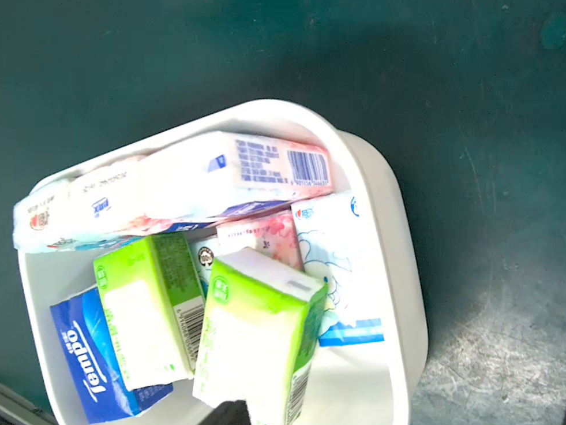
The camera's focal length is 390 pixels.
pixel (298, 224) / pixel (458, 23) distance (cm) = 13.3
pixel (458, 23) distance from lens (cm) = 18.0
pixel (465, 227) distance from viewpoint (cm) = 18.6
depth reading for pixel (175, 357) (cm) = 24.4
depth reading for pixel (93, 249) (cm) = 28.3
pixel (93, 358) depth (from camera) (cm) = 27.3
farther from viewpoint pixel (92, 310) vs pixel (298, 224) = pixel (92, 310)
